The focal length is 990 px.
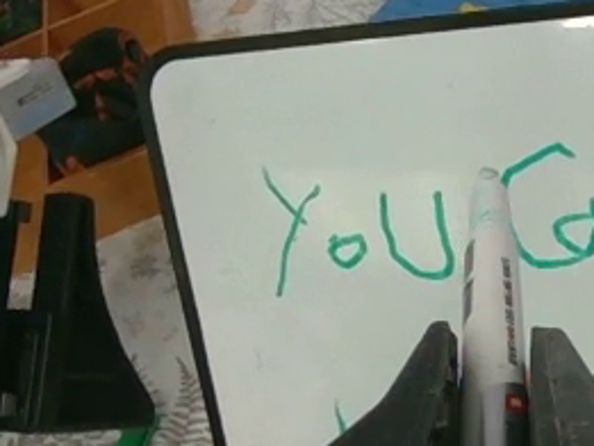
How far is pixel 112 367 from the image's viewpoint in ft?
1.535

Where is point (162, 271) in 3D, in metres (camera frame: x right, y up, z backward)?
(-0.075, -0.029, -0.605)

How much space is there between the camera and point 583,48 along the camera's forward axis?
0.316 m

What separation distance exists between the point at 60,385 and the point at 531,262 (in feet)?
0.678

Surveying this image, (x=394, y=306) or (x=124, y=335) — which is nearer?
(x=394, y=306)

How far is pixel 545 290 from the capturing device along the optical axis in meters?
0.346

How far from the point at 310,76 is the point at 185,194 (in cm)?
7.4

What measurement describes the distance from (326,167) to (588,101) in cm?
10.1

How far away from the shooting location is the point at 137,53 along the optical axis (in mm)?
623

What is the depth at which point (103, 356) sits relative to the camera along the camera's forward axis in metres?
0.464

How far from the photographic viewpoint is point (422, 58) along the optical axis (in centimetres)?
34.1

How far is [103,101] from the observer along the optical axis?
63.9 centimetres

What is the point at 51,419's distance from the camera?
427 millimetres

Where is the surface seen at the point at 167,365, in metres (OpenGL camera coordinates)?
(-0.067, -0.077, -0.558)

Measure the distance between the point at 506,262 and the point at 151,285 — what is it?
446 mm

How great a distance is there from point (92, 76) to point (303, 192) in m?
0.308

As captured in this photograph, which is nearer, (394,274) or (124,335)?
(394,274)

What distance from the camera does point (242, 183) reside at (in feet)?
1.271

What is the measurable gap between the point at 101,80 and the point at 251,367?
0.954 feet

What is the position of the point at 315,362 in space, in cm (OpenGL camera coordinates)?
(0.8, -5.6, -39.8)
